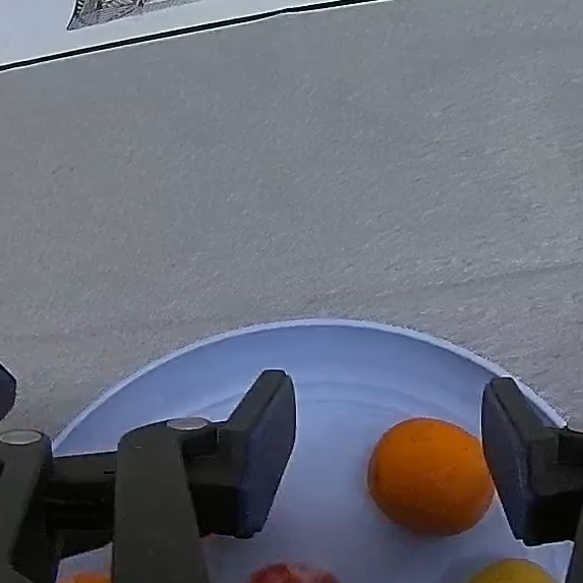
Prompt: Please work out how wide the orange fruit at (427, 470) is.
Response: A gripper closing on the orange fruit at (427, 470) needs an opening of about 3.7 cm.

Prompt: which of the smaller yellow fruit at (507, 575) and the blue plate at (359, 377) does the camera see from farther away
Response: Of the smaller yellow fruit at (507, 575) and the blue plate at (359, 377), the more distant from the viewpoint is the blue plate.

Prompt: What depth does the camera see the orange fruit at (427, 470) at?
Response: The orange fruit at (427, 470) sits 20.4 cm from the camera.

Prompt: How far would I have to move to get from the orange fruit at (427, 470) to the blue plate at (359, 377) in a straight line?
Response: Going straight from the orange fruit at (427, 470) to the blue plate at (359, 377) covers 5.2 cm.

